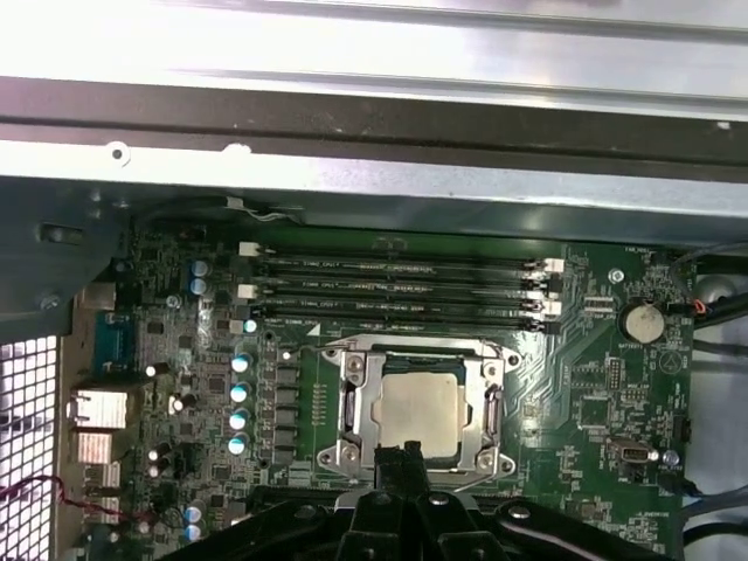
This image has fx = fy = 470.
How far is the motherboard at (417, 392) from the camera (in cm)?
23.2
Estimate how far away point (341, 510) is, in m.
0.108
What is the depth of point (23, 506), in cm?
18.3
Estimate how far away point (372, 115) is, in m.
0.087
